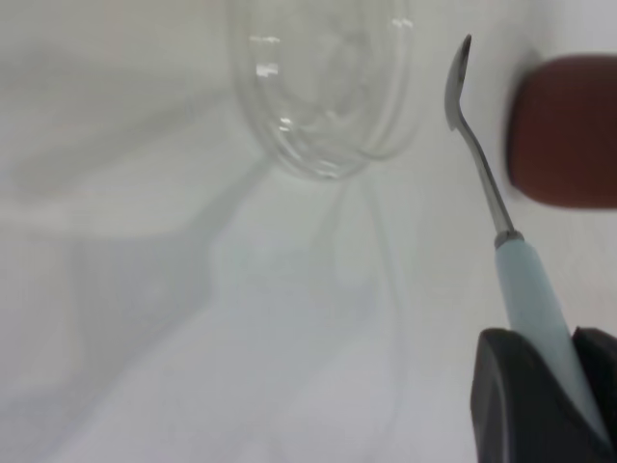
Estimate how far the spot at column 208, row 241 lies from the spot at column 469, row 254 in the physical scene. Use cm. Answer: 19.7 cm.
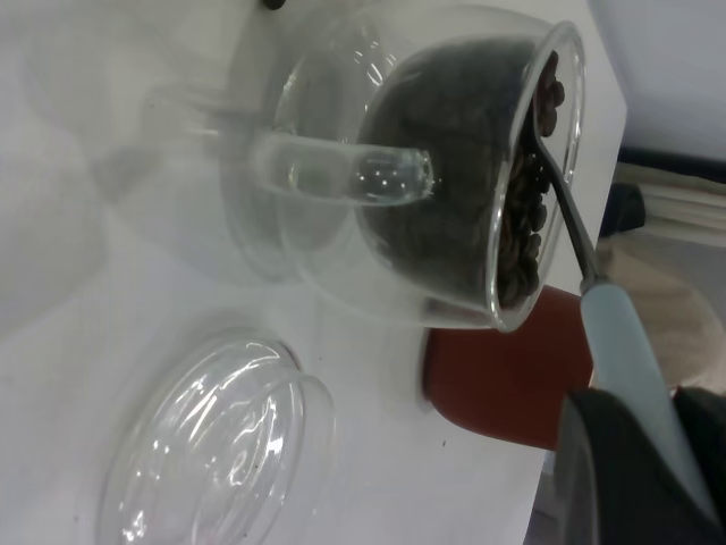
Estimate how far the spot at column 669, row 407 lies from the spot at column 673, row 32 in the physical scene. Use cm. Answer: 58.7 cm.
